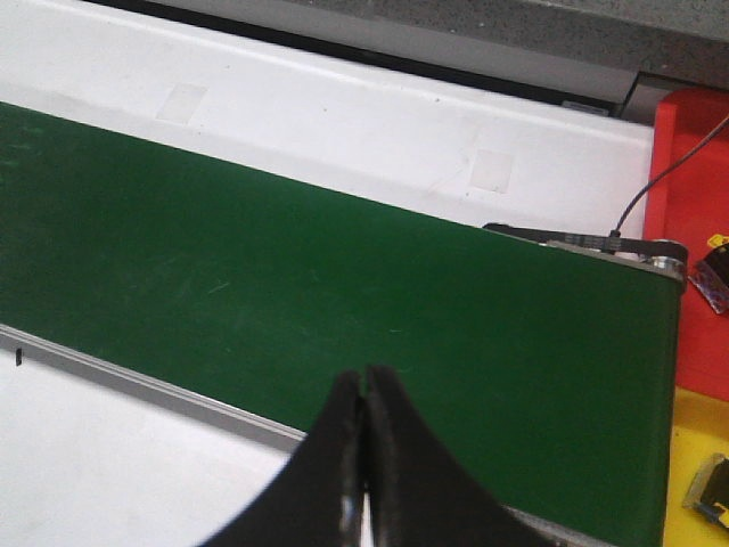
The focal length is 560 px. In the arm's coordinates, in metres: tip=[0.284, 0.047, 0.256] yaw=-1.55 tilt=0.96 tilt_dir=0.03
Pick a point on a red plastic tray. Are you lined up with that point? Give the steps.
Red plastic tray: at (687, 210)
Spot straight below the gripper: (380, 540)
Error right in the picture ≈ 0.234 m
Error up in the picture ≈ 0.227 m
Picture right, in the arm's axes = (cos(yaw), sin(yaw)) = (cos(-1.55), sin(-1.55)) = (0.021, -1.000)
Picture up, in the arm's axes = (-sin(yaw), cos(yaw)) = (1.000, 0.021)
Move = error right * picture right + error up * picture up = 0.234 * (0.021, -1.000) + 0.227 * (1.000, 0.021) = (0.232, -0.229) m
Goal = tip + move = (0.284, 0.047) + (0.232, -0.229) = (0.516, -0.182) m
Length of the move = sqrt(0.232^2 + (-0.229)^2) = 0.326 m
Lined up (within 0.02 m)? 0.326 >= 0.02, so no
